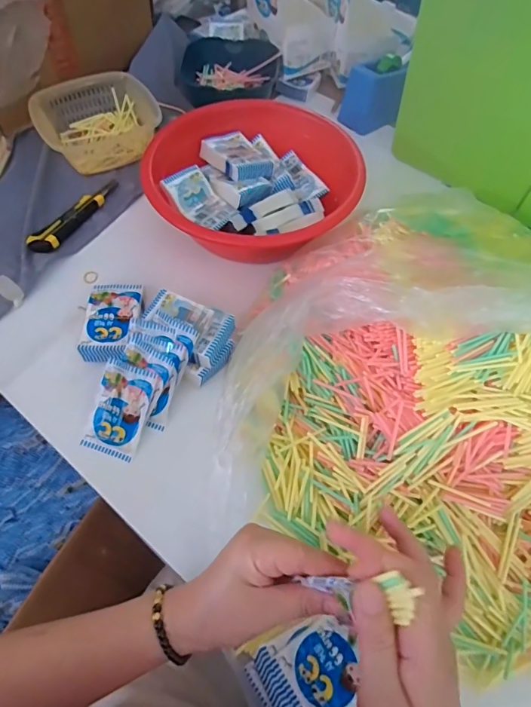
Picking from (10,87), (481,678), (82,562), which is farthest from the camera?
(10,87)

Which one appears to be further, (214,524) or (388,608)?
(214,524)

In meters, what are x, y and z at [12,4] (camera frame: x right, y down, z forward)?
(-0.388, -0.535, 0.666)

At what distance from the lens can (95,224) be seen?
0.669 meters

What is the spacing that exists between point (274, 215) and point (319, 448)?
329 millimetres

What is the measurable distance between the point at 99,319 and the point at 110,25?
623 millimetres

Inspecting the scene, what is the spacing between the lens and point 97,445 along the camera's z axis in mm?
493

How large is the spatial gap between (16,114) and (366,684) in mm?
908

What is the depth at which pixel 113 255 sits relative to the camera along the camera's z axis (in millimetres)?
651

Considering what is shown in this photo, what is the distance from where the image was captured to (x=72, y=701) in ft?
1.026

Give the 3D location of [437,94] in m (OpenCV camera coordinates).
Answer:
(0.256, -0.387, 0.648)

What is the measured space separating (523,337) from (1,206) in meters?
0.747

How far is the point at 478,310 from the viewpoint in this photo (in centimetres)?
42.3

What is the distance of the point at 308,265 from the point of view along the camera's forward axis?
1.807 ft

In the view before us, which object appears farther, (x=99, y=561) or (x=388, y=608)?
(x=99, y=561)

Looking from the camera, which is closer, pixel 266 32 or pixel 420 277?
pixel 420 277

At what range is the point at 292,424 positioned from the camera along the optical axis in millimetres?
491

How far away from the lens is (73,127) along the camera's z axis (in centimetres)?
78.4

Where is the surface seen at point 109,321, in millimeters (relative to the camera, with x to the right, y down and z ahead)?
(-200, -41, 556)

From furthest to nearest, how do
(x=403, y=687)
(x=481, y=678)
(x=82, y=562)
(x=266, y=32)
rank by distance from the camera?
(x=266, y=32) > (x=82, y=562) > (x=481, y=678) > (x=403, y=687)

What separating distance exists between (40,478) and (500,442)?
69.8 cm

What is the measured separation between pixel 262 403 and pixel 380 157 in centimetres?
52.6

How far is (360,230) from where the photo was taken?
0.570 metres
